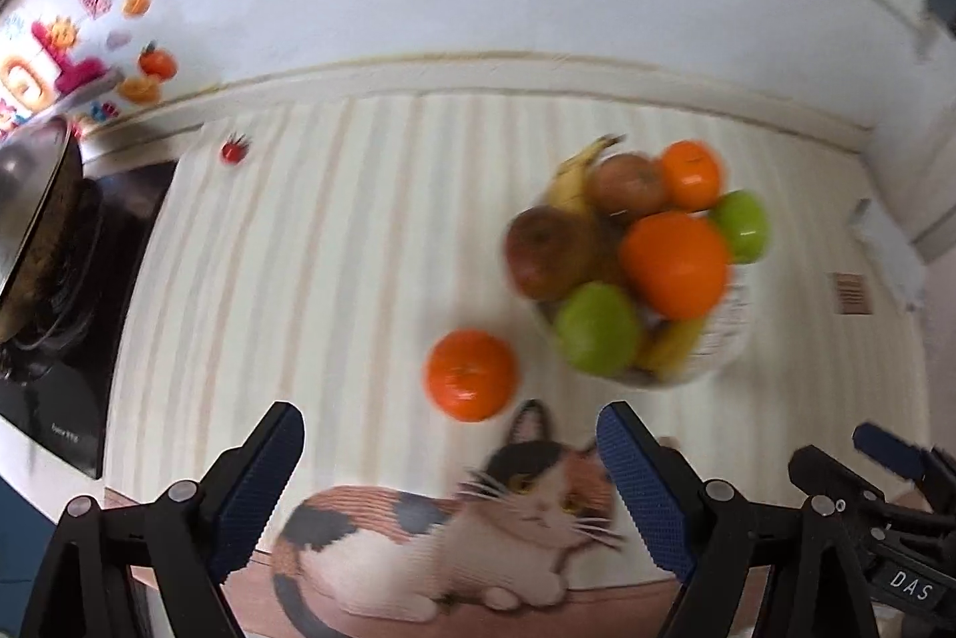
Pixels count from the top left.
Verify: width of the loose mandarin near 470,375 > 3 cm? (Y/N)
Y

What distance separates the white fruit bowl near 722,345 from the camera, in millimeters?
273

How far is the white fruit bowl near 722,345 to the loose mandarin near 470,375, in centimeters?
20.6

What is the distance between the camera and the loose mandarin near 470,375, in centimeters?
25.8

